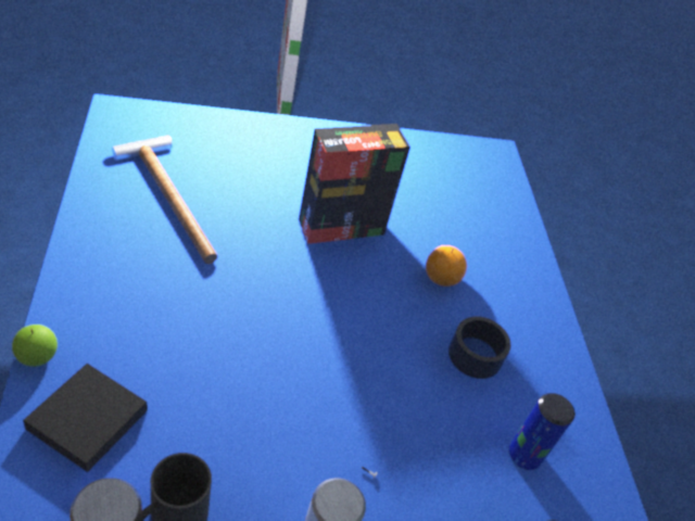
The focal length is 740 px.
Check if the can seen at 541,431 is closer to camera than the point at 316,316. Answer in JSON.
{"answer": true}
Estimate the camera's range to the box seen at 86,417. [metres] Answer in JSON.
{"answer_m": 1.01}
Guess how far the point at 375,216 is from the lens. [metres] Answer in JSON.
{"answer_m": 1.35}
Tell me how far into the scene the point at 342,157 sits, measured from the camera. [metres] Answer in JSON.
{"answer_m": 1.22}
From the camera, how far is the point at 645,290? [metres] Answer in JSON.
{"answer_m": 2.64}
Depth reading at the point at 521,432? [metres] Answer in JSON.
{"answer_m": 1.07}
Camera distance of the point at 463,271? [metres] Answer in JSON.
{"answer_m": 1.30}
